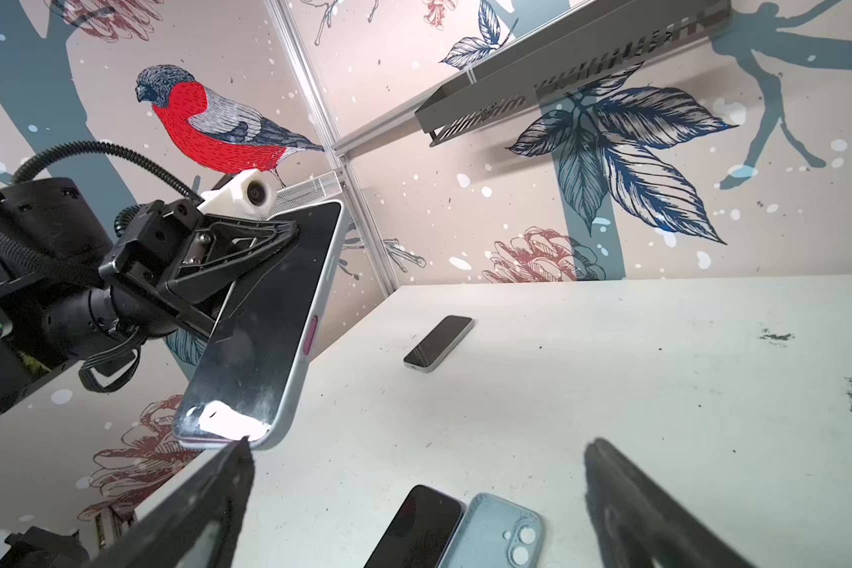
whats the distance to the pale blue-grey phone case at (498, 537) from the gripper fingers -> 30.5cm
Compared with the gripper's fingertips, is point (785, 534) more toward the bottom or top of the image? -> bottom
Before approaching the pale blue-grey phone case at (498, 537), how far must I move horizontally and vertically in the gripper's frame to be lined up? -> 7.7cm right; 27.2cm down
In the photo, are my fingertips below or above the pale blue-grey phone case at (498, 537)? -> above
